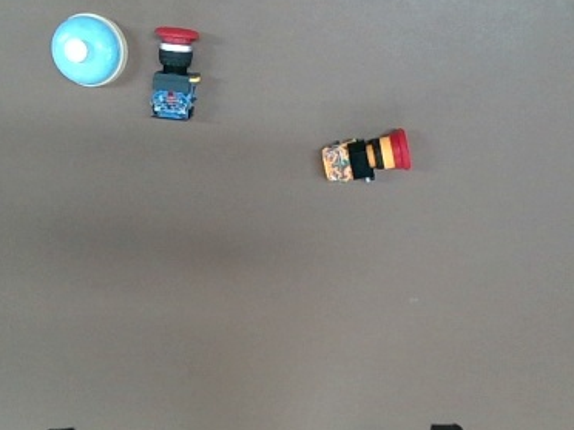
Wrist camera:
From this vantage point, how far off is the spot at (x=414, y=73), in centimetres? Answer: 54 centimetres.
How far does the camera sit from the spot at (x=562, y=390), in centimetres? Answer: 61 centimetres.
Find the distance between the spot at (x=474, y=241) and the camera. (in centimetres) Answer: 57 centimetres.
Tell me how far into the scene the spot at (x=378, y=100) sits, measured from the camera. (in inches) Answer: 21 inches.
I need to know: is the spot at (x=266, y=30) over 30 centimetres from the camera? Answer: Yes.
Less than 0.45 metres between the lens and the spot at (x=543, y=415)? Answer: No.
